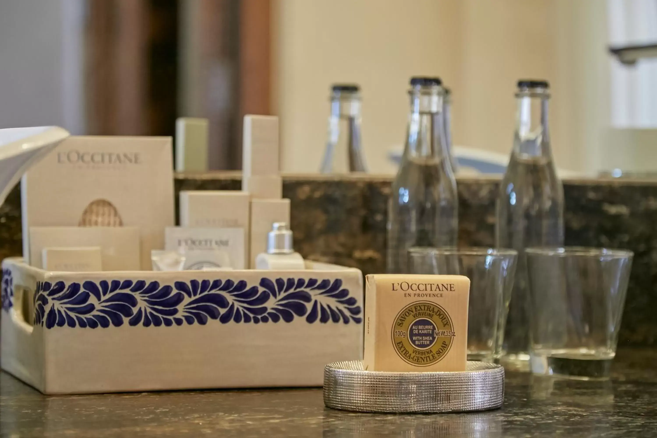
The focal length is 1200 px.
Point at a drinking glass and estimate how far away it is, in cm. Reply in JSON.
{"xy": [575, 308], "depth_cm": 89.1}
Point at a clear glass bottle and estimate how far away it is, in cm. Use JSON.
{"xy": [527, 208], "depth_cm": 100.1}
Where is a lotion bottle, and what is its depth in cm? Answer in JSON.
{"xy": [280, 251], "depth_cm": 88.8}
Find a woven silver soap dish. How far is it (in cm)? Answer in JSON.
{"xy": [413, 389], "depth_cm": 76.6}
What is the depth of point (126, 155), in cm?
92.2
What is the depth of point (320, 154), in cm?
109.1
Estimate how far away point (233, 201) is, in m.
0.918
